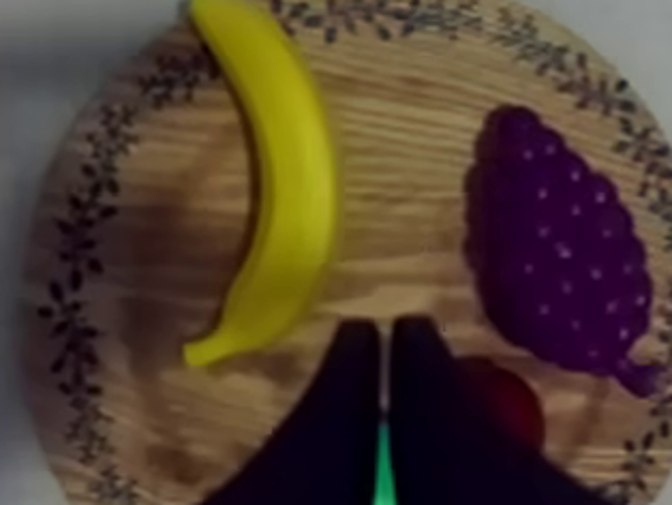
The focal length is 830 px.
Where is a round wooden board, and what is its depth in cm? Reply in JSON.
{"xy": [426, 50], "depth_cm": 37.4}
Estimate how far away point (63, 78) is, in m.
0.361
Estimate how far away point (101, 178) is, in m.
0.349
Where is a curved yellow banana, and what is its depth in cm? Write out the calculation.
Location: (277, 285)
Endpoints: (261, 346), (265, 12)
Size in the image = sqrt((265 - 261)^2 + (346 - 12)^2) = 334 px
Real size ≈ 14.1 cm
Distance = focal length * real size / size in the image = 830 * 14.1 / 334 = 35.0 cm
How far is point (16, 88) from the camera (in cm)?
35.6
